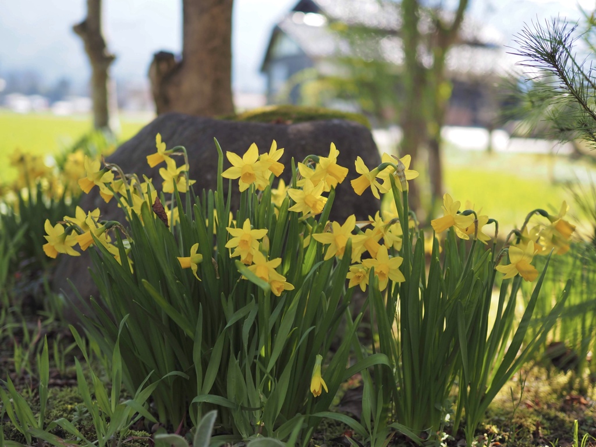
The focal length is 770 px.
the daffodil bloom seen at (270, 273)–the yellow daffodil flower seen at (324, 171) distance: 142mm
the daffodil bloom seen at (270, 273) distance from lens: 885mm
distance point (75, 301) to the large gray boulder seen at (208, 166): 339mm
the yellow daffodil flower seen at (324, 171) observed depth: 926mm
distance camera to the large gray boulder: 1332mm
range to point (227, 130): 1383mm
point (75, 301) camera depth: 1363mm
